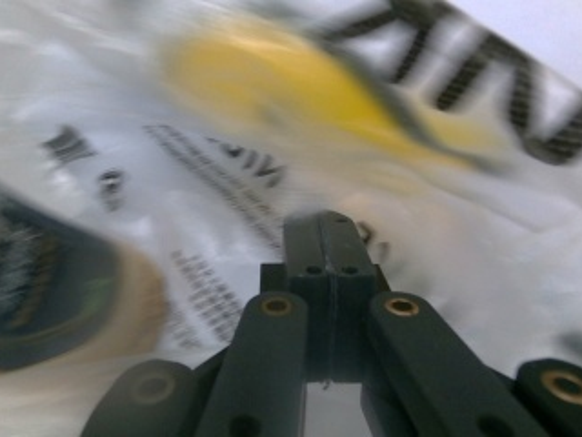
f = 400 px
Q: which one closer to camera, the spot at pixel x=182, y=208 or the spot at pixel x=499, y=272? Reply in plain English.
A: The spot at pixel x=499, y=272, I think.
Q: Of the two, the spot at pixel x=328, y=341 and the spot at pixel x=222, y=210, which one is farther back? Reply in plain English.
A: The spot at pixel x=222, y=210 is further.
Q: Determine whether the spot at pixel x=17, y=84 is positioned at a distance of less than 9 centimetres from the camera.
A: Nope
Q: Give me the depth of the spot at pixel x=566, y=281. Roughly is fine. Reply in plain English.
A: Around 12 centimetres.
